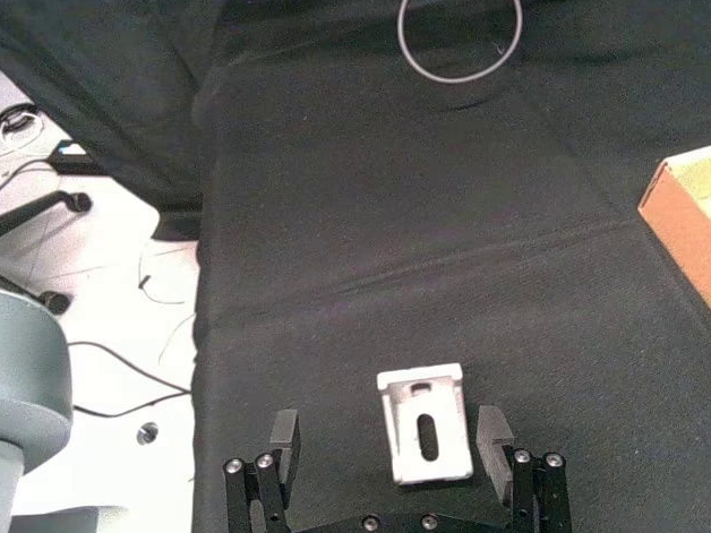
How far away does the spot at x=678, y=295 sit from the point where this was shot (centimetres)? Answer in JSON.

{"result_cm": 23.0}

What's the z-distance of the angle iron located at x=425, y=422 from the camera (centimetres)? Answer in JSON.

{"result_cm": 21.2}

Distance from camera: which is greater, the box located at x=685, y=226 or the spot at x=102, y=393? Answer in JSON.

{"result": "spot at x=102, y=393"}

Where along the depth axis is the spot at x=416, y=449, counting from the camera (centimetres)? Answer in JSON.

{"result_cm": 20.4}

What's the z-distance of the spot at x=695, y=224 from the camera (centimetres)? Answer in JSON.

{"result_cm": 21.9}

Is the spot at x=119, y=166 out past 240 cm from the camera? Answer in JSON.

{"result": false}

